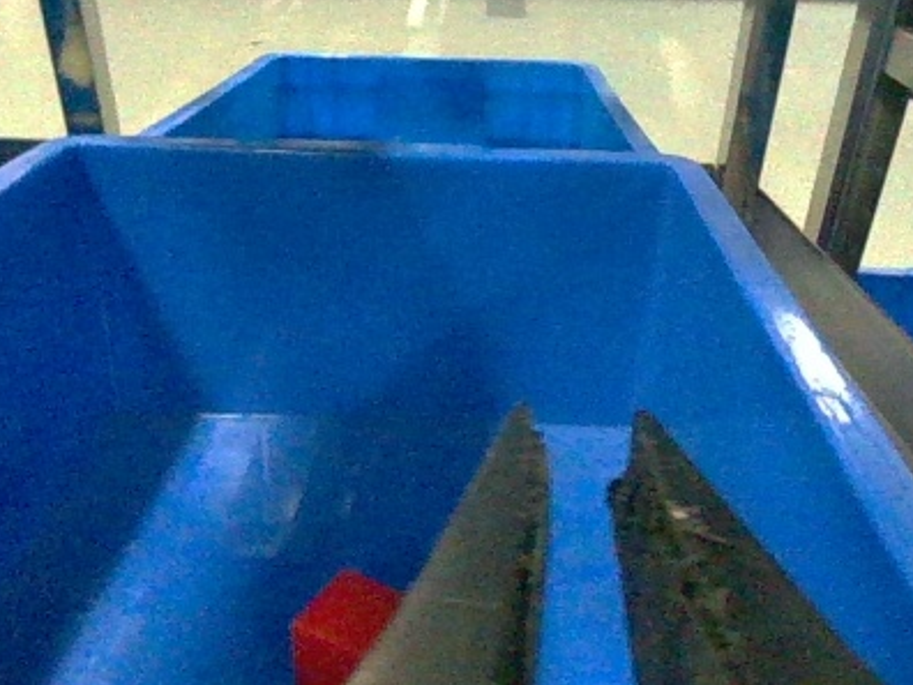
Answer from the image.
Q: How do I reposition the tool tip sideways and up or down so it's aimed at the magnetic block? Answer in a sentence.
A: The horizontal and vertical correction to target the magnetic block is 7.2 centimetres to the left and 24.5 centimetres down.
Q: Along the approach direction, how far is the magnetic block past the fingertips? Answer in a sentence.
A: To be level with the magnetic block, the gripper must still advance 15.5 centimetres.
